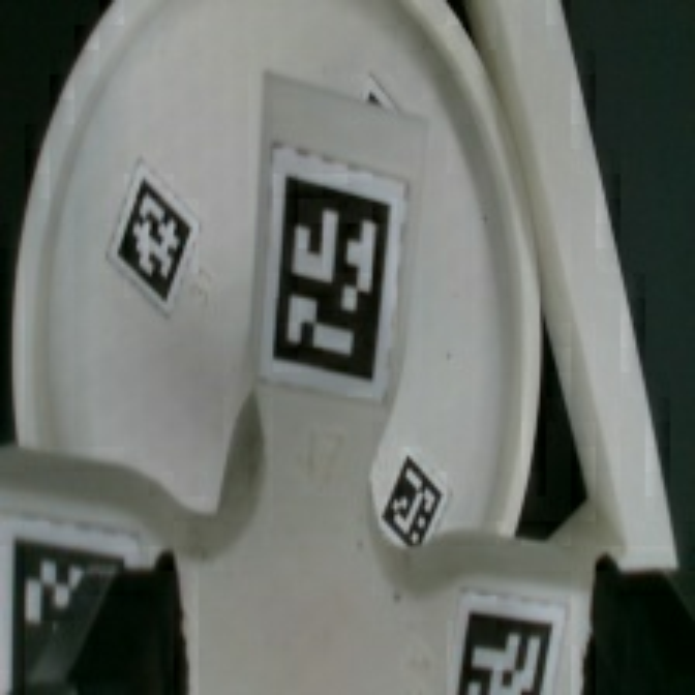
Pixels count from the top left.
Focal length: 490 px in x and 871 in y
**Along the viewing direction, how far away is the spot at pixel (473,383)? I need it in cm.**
21.2 centimeters

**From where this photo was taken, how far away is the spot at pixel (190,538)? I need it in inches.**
3.8 inches

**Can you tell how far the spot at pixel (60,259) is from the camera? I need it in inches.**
7.1 inches

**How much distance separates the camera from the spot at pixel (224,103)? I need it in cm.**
18.4 centimeters

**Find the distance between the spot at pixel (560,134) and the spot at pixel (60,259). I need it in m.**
0.184 meters

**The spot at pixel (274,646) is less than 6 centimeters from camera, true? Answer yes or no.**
No

